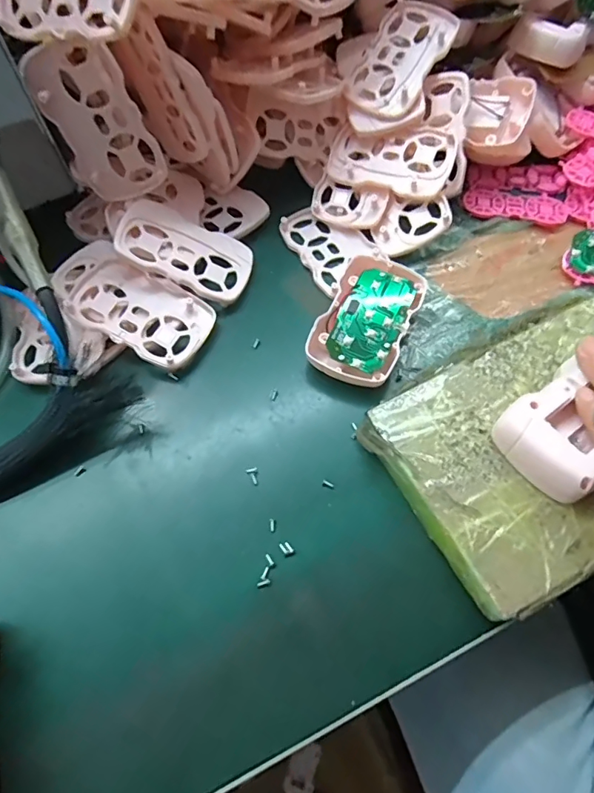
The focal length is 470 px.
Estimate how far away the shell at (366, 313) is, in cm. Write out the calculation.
Opposite edges: (391, 261), (339, 381)
Physical size ≈ 8.5 cm
Size in the image = √((391 - 339)² + (381 - 261)²) = 131 px
Distance = focal length × physical size / size in the image = 470 × 8.5 / 131 = 30.5 cm
